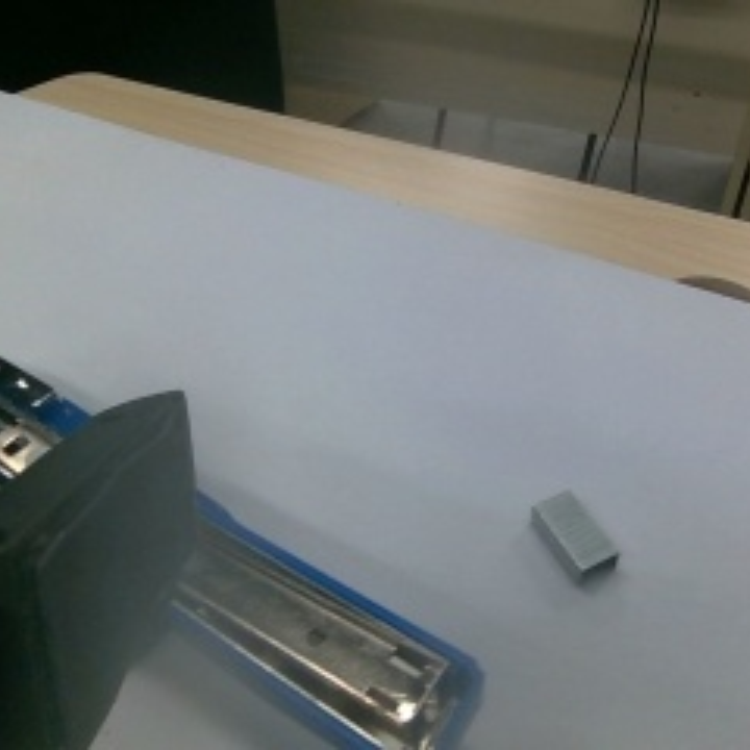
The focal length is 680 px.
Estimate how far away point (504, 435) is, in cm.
21.8
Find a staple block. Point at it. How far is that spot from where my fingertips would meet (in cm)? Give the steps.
Where the fingertips would meet: pixel (486, 426), depth ≈ 11.2 cm
Staple block: pixel (576, 535), depth ≈ 18.3 cm
Ahead = object depth − fingertip depth = 18.3 − 11.2 = 7.1 cm
Right of the fingertips ≈ 3.0 cm
Down from the fingertips ≈ 3.5 cm
Straight-line distance = √(ahead² + right² + down²) = √(7.1² + 3.0² + 3.5²) = 8.5 cm
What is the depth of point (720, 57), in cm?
118.9
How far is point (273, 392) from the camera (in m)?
0.237
